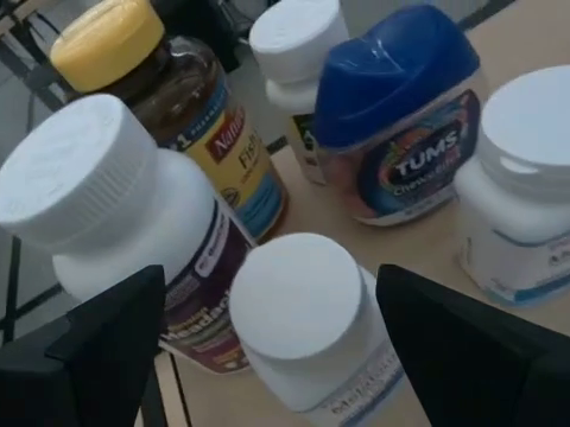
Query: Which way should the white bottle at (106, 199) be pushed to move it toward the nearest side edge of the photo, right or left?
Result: left
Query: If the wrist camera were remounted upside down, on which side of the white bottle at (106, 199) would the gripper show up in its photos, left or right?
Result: left
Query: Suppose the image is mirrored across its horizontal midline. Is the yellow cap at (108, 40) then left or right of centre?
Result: left
